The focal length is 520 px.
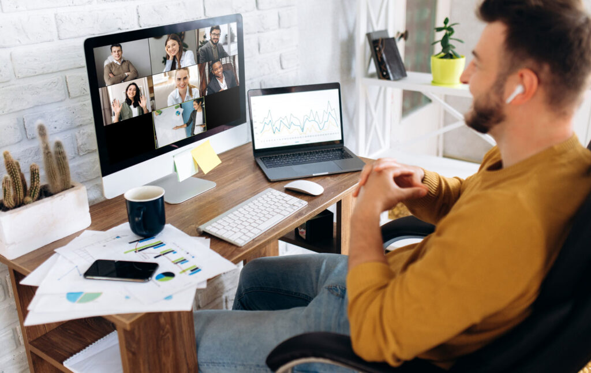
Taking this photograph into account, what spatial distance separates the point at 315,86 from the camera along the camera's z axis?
1811 millimetres

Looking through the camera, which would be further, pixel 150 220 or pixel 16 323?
pixel 16 323

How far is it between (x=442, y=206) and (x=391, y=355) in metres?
0.53

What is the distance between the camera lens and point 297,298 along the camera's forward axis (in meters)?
1.42

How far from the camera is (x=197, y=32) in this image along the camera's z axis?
145 cm

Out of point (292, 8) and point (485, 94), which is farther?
point (292, 8)

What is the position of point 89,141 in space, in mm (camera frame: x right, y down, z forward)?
(-593, -130, 1505)

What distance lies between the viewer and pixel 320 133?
1.82 meters

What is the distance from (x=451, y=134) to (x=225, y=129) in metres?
2.75

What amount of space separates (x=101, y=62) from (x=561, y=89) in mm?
975

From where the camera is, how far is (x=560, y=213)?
2.85 ft

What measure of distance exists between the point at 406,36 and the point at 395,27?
1.15ft

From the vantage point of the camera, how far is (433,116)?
383 centimetres

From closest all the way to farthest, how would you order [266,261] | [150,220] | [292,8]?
[150,220]
[266,261]
[292,8]

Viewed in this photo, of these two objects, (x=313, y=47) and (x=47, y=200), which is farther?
(x=313, y=47)

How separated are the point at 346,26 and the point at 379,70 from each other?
246 mm

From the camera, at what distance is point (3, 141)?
1.32 m

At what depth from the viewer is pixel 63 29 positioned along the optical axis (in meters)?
1.36

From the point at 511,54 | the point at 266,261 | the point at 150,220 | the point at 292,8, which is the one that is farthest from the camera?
the point at 292,8

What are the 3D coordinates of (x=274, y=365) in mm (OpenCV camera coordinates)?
(-39, 329, 960)

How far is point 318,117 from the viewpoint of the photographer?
1.82 meters

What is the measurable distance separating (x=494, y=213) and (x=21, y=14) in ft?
3.84

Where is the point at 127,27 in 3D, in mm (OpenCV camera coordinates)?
(-484, -459, 1512)
